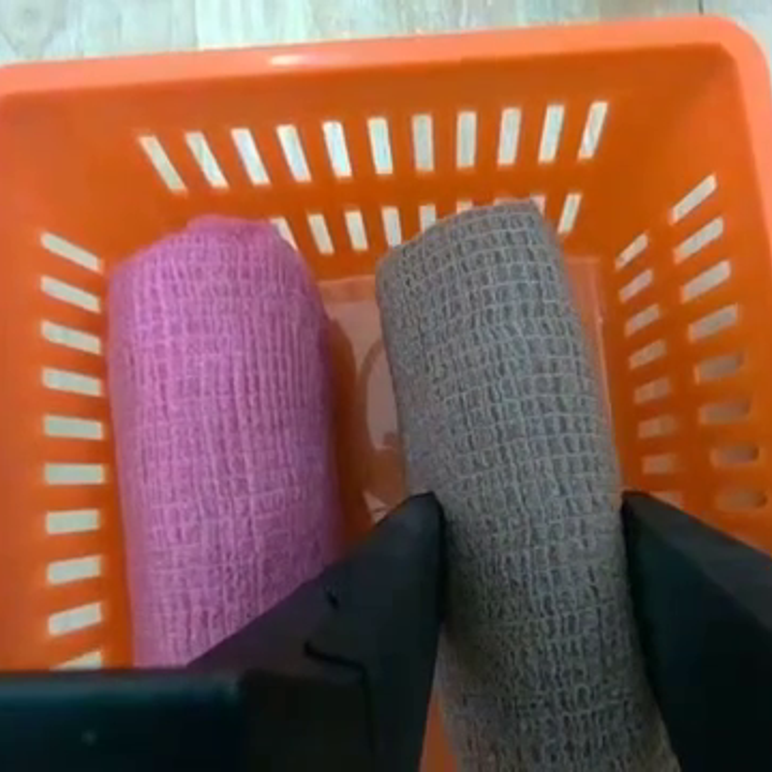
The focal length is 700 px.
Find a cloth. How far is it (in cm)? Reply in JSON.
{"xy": [215, 303], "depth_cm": 10.3}
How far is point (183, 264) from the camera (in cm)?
10.4
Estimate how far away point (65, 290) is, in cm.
10.4
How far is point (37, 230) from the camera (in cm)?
9.9
